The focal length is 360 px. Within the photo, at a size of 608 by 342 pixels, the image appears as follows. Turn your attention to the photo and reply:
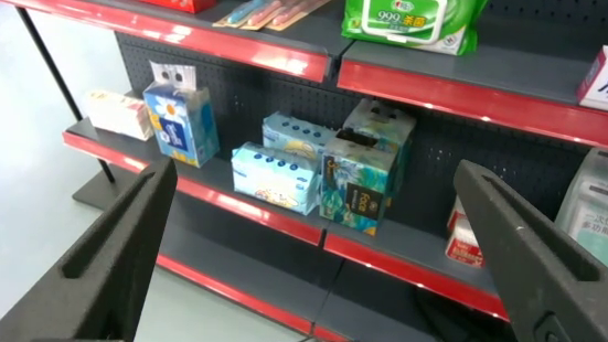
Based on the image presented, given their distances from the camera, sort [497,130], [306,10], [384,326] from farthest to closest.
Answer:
[384,326]
[497,130]
[306,10]

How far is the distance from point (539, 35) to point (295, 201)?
0.53 m

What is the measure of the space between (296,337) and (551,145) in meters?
0.83

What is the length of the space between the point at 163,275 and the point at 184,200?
27.3cm

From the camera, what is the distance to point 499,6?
0.67 meters

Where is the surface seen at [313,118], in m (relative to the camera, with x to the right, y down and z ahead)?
(0.027, -0.137, 0.957)

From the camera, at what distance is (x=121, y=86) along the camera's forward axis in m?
2.13

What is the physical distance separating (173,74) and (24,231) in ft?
3.43

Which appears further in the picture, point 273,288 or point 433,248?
point 273,288

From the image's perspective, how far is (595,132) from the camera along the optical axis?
444 millimetres

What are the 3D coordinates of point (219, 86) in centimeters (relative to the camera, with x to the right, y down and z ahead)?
(-24.1, -23.9, 102.8)

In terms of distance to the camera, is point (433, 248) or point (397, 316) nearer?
point (433, 248)

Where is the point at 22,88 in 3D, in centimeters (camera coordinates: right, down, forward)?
(-161.6, -47.3, 202.3)

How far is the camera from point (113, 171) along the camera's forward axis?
1.54 m

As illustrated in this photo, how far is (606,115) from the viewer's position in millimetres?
435

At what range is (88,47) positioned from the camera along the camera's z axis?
7.876 feet

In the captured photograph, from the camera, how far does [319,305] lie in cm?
104.1

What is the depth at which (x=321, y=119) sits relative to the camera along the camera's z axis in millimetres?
950

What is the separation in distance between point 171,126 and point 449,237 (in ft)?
2.25

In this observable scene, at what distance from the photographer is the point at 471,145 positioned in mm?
830

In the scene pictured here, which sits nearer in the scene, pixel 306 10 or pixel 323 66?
pixel 323 66

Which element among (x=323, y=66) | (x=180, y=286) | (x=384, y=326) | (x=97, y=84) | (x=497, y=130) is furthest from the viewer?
(x=97, y=84)

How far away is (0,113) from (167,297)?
1.56 metres
